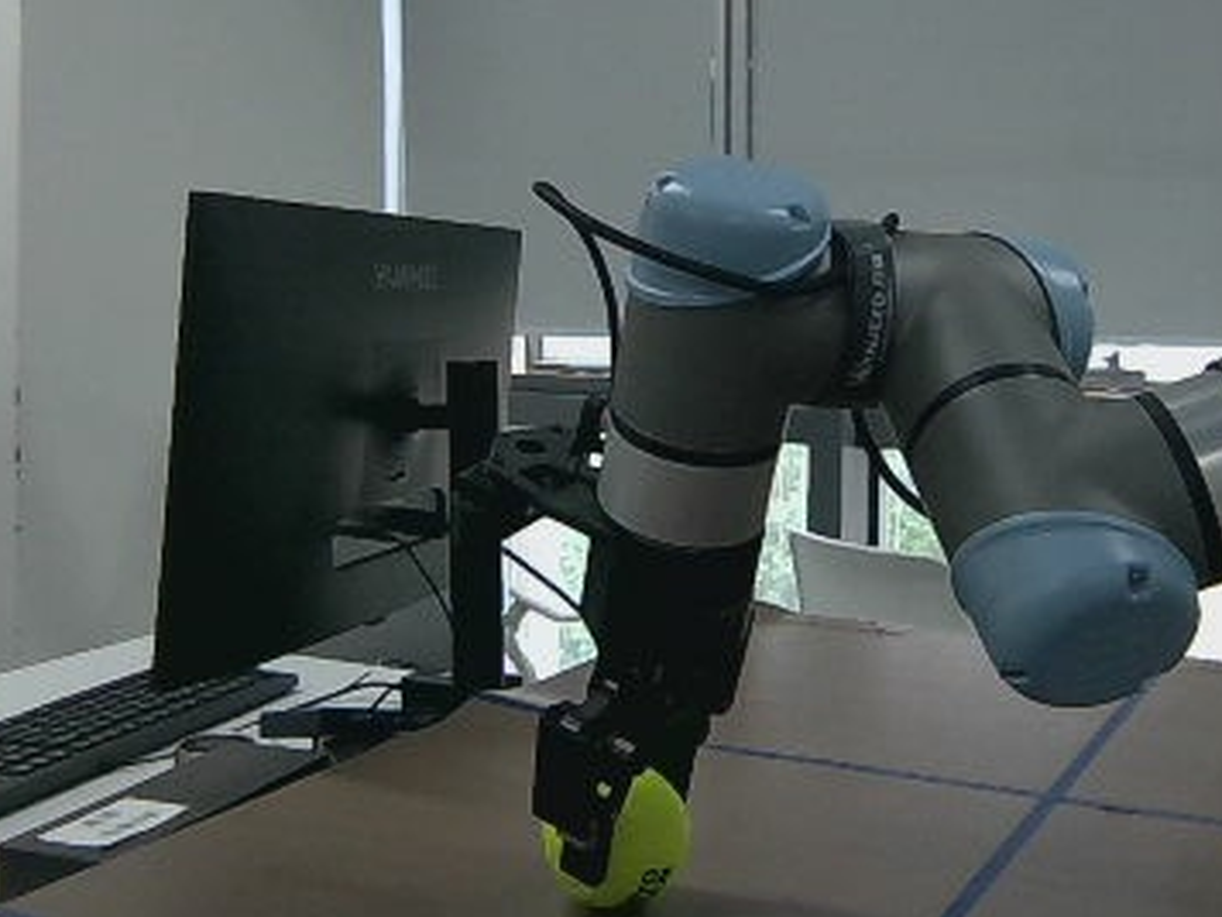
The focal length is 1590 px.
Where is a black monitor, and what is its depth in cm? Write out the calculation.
Position in the image: (327, 317)
Opposite edges: (321, 645), (354, 211)
Size in pixels = √((354 − 321)² + (645 − 211)²) = 435 px
True size ≈ 31.7 cm
Distance = focal length × true size / size in pixels = 1590 × 31.7 / 435 = 115.9 cm
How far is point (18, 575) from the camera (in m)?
2.220
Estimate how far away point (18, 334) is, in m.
2.215
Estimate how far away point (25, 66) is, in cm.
222.6
